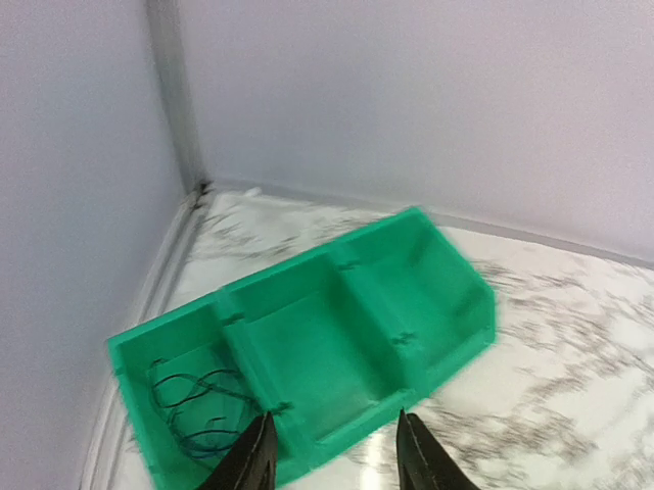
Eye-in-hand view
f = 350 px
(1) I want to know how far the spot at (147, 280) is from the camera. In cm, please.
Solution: 43.3
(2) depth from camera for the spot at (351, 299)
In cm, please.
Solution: 33.7
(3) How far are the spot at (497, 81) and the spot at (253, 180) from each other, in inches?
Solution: 14.6
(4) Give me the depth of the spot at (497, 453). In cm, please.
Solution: 30.3
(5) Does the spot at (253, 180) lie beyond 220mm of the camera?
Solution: yes
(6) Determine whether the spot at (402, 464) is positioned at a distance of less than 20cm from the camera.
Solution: yes
